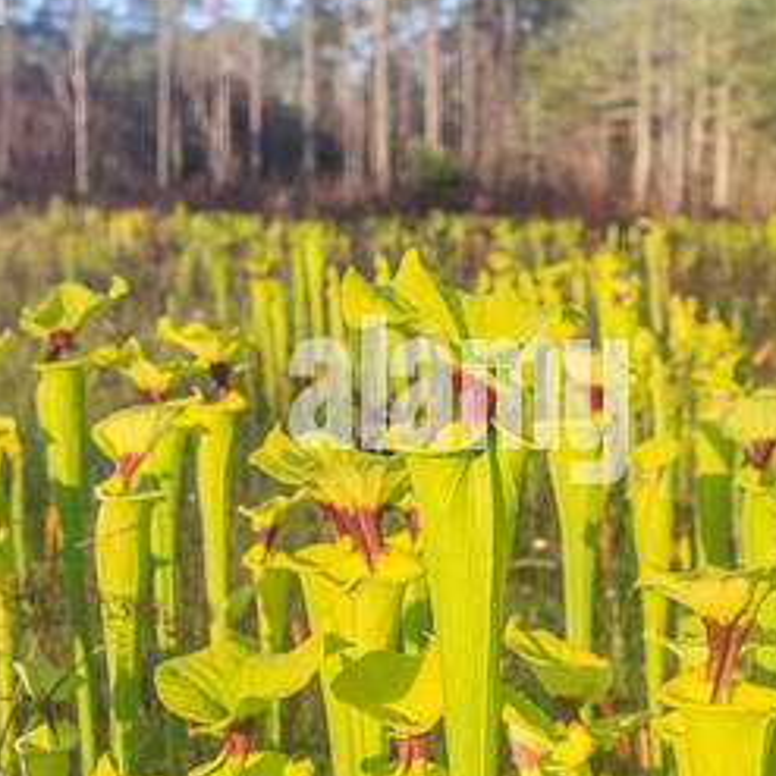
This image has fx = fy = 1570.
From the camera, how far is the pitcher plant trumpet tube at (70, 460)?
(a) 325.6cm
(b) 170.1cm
b
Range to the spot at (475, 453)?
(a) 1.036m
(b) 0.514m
a
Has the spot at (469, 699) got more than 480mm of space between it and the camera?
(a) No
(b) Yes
b
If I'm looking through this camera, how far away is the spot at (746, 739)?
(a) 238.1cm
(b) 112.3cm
b
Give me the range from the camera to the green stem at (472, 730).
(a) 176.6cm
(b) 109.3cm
b
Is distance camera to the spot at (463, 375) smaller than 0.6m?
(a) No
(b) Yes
a
